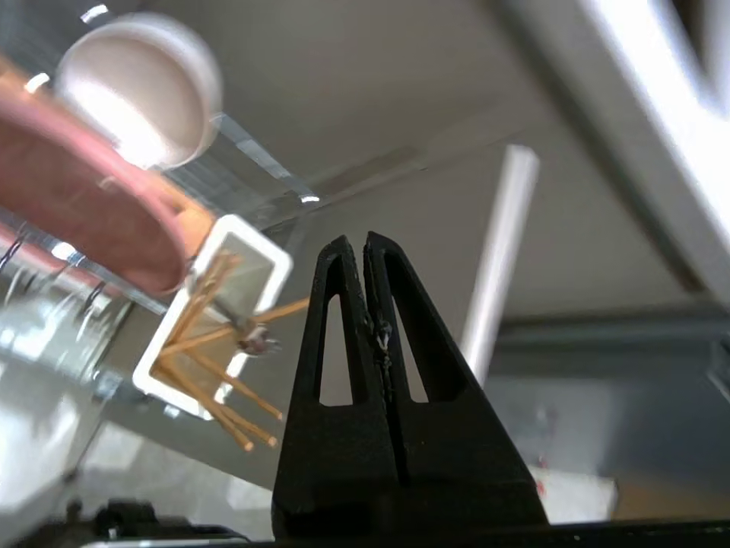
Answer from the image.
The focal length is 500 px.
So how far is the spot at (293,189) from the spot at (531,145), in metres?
0.302m
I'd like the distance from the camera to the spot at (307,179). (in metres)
0.627m
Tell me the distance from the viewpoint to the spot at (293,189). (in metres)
0.651m
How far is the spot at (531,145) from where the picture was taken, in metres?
0.481m
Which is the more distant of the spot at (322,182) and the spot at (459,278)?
the spot at (322,182)
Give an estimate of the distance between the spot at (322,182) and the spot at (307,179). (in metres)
0.021m
